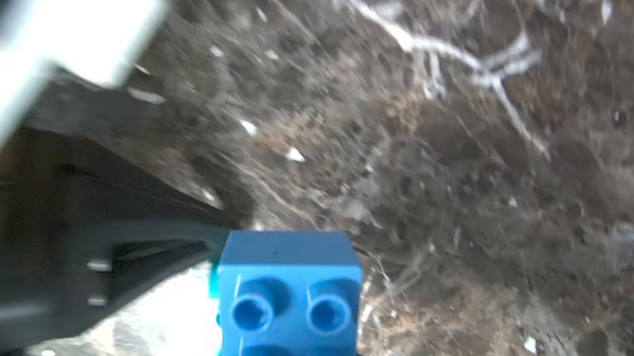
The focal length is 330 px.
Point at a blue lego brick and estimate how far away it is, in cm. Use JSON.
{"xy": [291, 277], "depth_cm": 7.4}
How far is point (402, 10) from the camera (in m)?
0.17
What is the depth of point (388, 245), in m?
0.17
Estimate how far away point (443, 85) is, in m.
0.17
